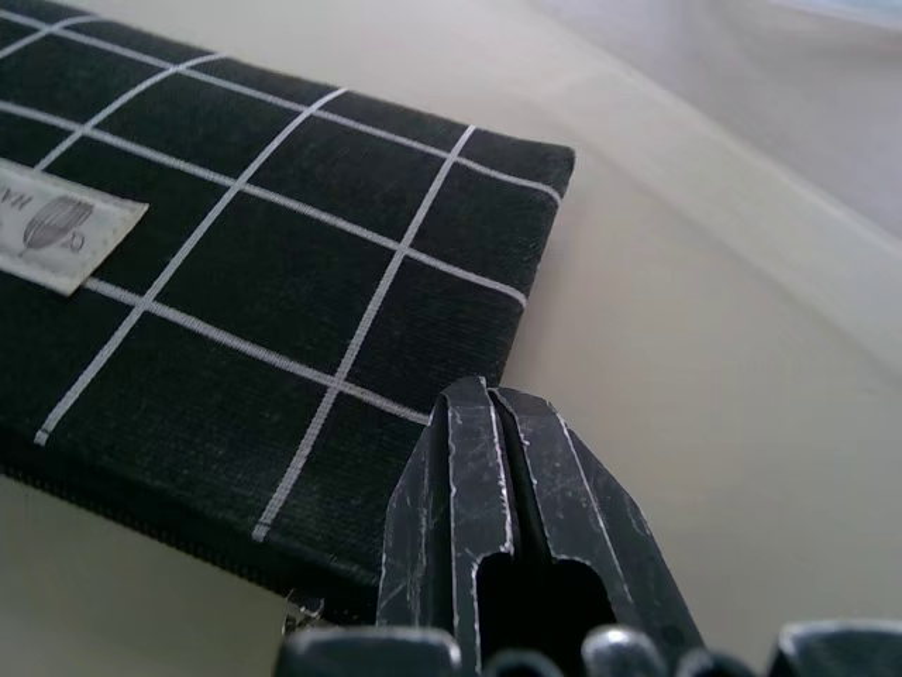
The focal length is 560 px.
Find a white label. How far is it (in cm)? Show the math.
Position in the image: (61, 226)
Edge pixels: (42, 284), (74, 183)
Apparent size = sqrt((74 - 42)^2 + (284 - 183)^2) = 106 px
Actual size: about 2.4 cm
Depth = focal length * actual size / apparent size = 560 * 2.4 / 106 = 12.7 cm
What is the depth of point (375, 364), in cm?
10.8
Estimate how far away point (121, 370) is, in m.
0.11
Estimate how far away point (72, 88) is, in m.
0.14
